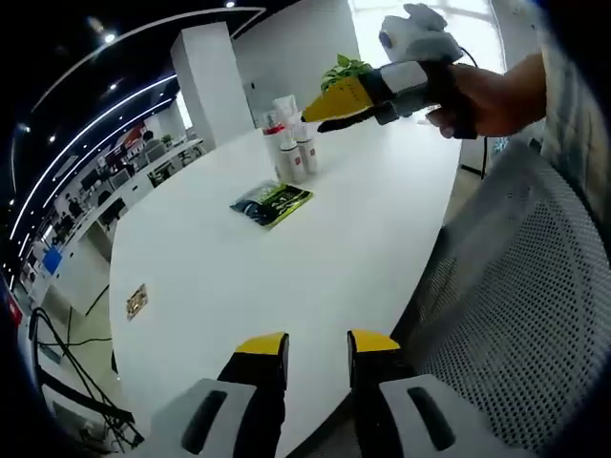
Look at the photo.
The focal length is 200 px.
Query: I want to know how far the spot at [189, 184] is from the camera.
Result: 62.5 cm
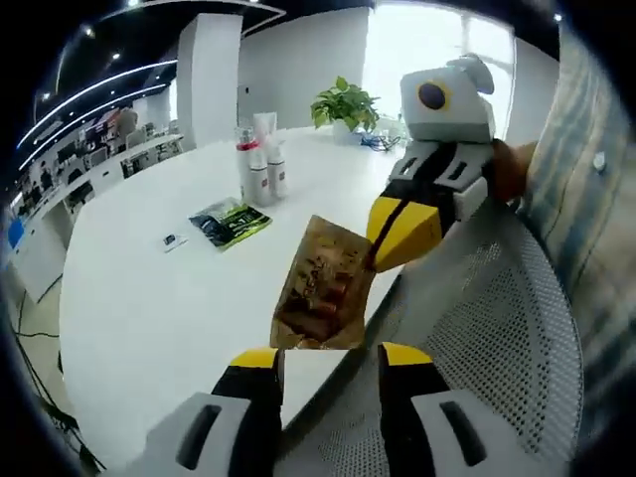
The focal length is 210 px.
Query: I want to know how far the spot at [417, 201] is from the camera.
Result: 11.8 cm
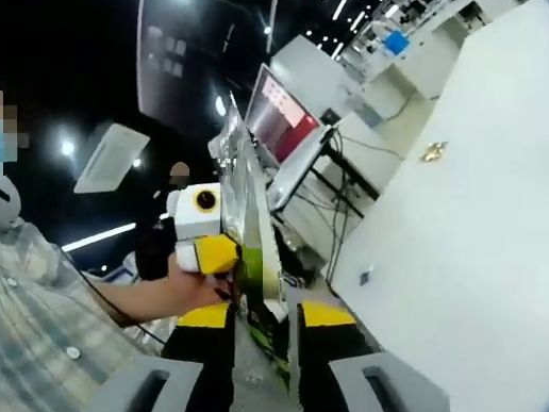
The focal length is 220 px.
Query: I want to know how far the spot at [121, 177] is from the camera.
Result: 251.8 cm
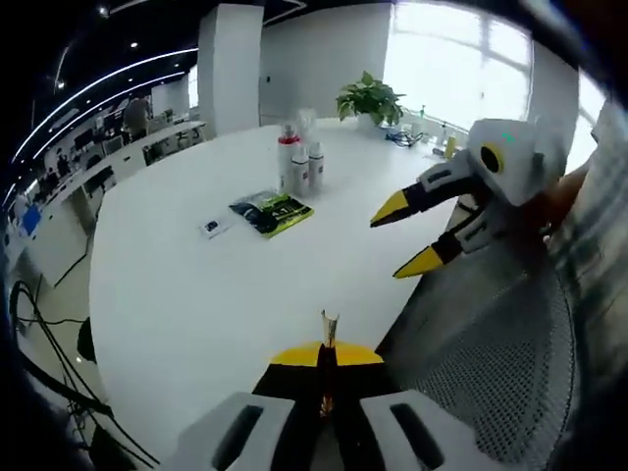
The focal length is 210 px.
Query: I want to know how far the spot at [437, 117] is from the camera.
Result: 177.7 cm
